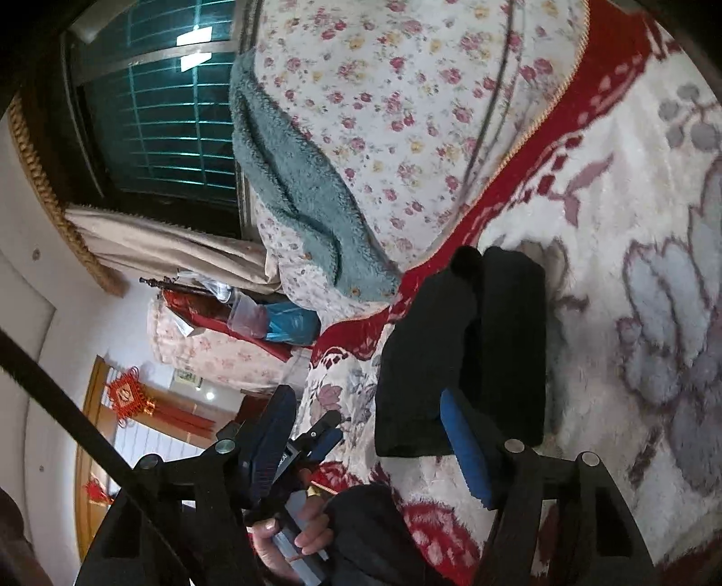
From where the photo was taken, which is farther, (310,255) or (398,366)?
(310,255)

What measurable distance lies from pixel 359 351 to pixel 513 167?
622 millimetres

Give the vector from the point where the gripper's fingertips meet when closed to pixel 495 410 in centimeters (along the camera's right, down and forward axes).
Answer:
(7.5, 1.6, 1.3)

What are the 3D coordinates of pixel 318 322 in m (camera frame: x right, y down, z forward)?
(-0.230, 0.016, 1.418)

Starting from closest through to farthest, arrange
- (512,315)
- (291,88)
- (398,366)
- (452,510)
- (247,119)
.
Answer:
(512,315), (452,510), (398,366), (291,88), (247,119)

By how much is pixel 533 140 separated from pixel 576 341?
0.892ft

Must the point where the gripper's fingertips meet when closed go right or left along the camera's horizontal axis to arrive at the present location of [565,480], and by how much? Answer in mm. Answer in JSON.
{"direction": "right", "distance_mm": 57}

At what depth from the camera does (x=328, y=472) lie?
663mm

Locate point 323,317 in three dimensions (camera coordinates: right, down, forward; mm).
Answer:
(-164, -9, 1143)

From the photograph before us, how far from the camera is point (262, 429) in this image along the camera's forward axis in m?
0.082

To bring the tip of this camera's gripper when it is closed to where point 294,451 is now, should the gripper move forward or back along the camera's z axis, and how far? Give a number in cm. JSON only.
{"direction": "forward", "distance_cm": 11.3}

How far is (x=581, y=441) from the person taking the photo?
0.105 meters

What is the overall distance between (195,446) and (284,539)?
207.8 centimetres

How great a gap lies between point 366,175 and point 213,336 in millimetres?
1516

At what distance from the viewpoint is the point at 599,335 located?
115mm

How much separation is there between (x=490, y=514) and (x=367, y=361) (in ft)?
2.028

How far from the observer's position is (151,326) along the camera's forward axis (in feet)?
5.057

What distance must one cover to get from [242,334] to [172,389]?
4.258 feet

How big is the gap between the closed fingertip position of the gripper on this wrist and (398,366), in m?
0.147

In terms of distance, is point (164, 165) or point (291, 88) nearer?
point (291, 88)

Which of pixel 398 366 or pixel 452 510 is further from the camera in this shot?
pixel 398 366

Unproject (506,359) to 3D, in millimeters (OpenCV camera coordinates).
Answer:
(85, 24, 149)

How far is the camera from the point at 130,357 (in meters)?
1.799

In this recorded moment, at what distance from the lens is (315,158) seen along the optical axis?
0.508 metres

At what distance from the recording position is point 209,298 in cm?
140.1

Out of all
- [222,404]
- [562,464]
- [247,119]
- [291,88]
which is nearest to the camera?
[562,464]

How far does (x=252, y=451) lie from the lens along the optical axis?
0.234ft
